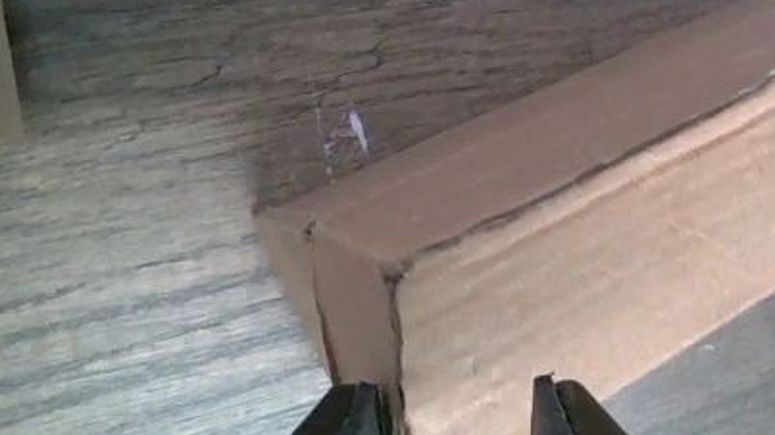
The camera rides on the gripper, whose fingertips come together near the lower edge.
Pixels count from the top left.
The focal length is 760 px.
To get my fingers lined up with the box at pixel x=660, y=201, which way and how far do I move sideways, in m? Answer in JSON. Count right as positive.
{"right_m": 0.037}

Determine the vertical component, in the gripper camera image, of the box at pixel x=660, y=201's offset from the gripper's pointing line. Give it in m. Answer in JSON. Positive means down.
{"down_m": -0.005}

Camera-to-box at pixel x=660, y=201 range, in m? Answer in JSON.
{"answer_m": 0.138}

